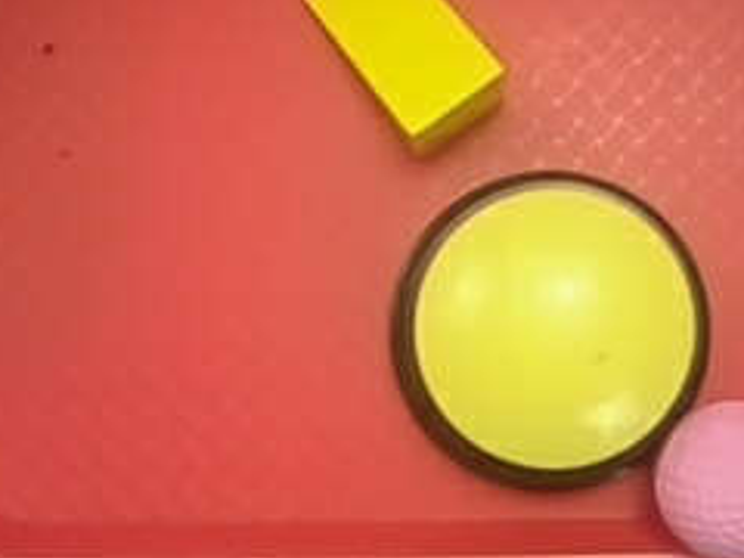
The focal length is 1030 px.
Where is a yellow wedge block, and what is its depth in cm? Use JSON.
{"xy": [404, 38], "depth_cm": 27.4}
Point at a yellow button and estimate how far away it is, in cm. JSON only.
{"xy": [553, 327], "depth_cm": 25.5}
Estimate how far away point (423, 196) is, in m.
0.290
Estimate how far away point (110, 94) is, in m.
0.291
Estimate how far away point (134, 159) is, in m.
0.290
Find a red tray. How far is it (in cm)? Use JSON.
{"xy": [75, 466], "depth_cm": 28.8}
